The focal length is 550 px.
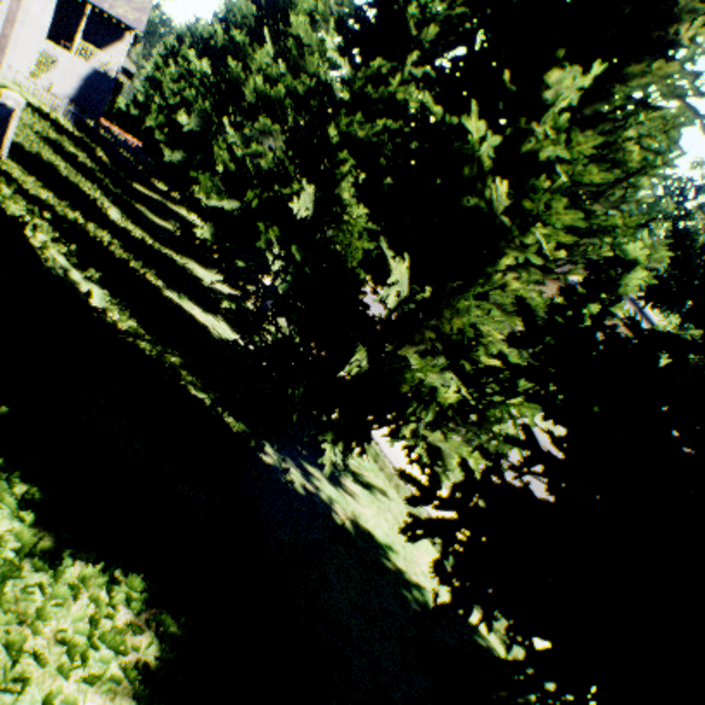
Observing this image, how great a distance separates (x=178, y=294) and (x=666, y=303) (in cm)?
1066

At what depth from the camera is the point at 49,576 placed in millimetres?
2766

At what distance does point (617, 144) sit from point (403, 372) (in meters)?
3.85

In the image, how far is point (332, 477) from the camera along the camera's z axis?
27.2ft

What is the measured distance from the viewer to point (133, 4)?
121 ft

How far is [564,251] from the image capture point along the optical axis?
25.6 feet

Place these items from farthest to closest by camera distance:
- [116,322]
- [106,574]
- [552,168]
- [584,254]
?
[584,254] > [552,168] > [116,322] > [106,574]

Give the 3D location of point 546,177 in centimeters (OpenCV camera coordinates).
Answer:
(243, -224, 758)

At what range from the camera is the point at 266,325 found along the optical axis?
49.6ft

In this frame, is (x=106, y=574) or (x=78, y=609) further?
(x=106, y=574)

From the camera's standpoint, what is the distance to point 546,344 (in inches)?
170

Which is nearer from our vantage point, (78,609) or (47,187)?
(78,609)

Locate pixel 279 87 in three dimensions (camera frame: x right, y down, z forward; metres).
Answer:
(-2.22, -7.75, 16.17)

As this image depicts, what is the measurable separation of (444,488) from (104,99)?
38.5 meters

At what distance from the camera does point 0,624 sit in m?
2.33

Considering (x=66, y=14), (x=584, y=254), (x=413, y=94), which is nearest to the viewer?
(x=584, y=254)

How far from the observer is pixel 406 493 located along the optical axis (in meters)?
9.61

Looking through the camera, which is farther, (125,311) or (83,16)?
(83,16)

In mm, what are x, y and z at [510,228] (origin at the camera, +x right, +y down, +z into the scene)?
(1857, -1491, 7075)

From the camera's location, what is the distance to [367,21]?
11730mm

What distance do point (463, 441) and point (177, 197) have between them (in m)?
26.2

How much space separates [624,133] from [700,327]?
16.7ft

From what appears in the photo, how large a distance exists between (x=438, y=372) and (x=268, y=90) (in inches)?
508
